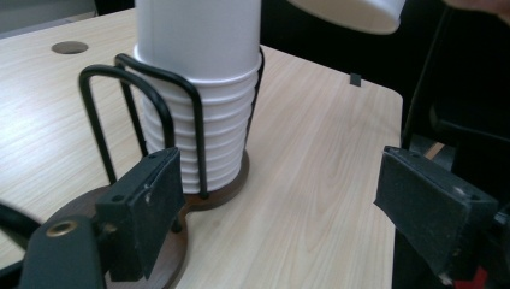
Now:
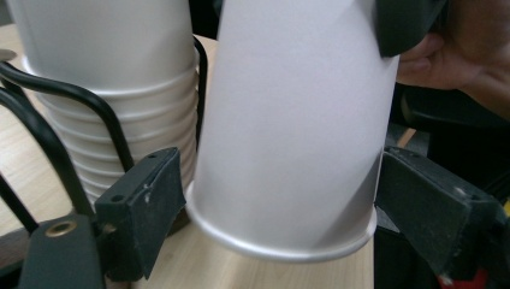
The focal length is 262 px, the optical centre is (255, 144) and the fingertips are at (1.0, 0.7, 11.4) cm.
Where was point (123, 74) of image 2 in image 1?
[211, 66]
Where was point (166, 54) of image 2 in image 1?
[243, 52]
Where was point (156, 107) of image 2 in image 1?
[229, 96]
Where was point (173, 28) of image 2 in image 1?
[250, 28]
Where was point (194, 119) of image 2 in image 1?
[249, 110]
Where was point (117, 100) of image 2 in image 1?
[203, 87]
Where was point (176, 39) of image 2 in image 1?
[250, 38]
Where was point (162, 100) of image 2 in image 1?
[233, 90]
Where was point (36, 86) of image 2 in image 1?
[148, 72]
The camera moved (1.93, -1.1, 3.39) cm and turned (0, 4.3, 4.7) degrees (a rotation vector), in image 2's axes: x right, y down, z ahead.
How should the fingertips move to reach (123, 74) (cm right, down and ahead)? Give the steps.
In image 1: (211, 66)
Lens distortion: small
Without the rotation = (211, 66) rotated by (0, -4.3, -4.7) degrees = (184, 69)
Disparity in x = 184 − 123 = 61 px
Pixels from centre = 184 − 255 = -71 px
Depth = (focal length × move right − pixels from centre × move ahead) ÷ disparity = (262 × 1.93 − (-71) × 3.39) ÷ 61 = (505.66 − (-240.69)) ÷ 61 = 746.35 ÷ 61 = 12.2 cm
Right of the camera = (x − centre x) × depth ÷ focal length = (123 − 255) × 12.2 ÷ 262 = -6.1 cm
Down from the camera = (y − centre y) × depth ÷ focal length = (74 − 144) × 12.2 ÷ 262 = -3.3 cm
Offset = (right, down, depth) − fingertips = (-6.1, -3.3, 12.2) − (1.0, 0.7, 11.4) = (-7.1, -4.0, 0.8) cm
Would the fingertips close on that exact spot? no
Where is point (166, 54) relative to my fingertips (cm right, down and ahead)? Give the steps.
In image 1: (243, 52)
Lens distortion: small
Without the rotation = (243, 52) rotated by (0, -4.3, -4.7) degrees = (216, 53)
Disparity in x = 216 − 166 = 50 px
Pixels from centre = 216 − 255 = -39 px
Depth = (focal length × move right − pixels from centre × move ahead) ÷ disparity = (262 × 1.93 − (-39) × 3.39) ÷ 50 = (505.66 − (-132.21)) ÷ 50 = 637.87 ÷ 50 = 12.8 cm
Right of the camera = (x − centre x) × depth ÷ focal length = (166 − 255) × 12.8 ÷ 262 = -4.3 cm
Down from the camera = (y − centre y) × depth ÷ focal length = (54 − 144) × 12.8 ÷ 262 = -4.4 cm
Offset = (right, down, depth) − fingertips = (-4.3, -4.4, 12.8) − (1.0, 0.7, 11.4) = (-5.3, -5.1, 1.4) cm
Would the fingertips close on that exact spot? no
